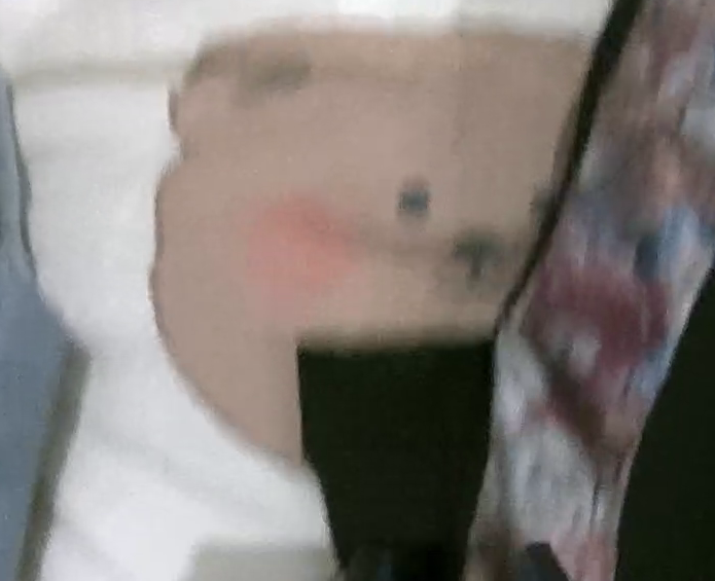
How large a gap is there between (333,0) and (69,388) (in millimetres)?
173

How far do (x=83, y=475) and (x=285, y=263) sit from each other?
4.24 inches

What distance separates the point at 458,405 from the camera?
243 millimetres

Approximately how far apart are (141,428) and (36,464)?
1.61 inches

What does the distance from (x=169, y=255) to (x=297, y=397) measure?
6.9cm

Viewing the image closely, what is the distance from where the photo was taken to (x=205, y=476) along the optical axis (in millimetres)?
257

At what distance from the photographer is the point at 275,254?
263mm

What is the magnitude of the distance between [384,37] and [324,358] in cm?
11.8

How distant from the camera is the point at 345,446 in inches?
9.82

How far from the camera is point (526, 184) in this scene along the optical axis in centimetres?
25.4

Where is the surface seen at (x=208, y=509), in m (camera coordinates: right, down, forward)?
(-0.053, 0.075, 0.256)

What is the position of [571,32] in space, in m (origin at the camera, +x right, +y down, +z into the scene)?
(0.075, -0.096, 0.262)

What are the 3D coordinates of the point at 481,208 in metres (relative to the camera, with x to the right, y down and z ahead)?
(0.041, -0.028, 0.255)

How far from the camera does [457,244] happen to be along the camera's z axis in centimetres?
25.4

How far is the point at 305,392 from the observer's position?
25.6 cm

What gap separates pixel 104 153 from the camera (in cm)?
27.9

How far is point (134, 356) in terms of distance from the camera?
0.875 feet

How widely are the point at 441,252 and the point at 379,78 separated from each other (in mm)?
68
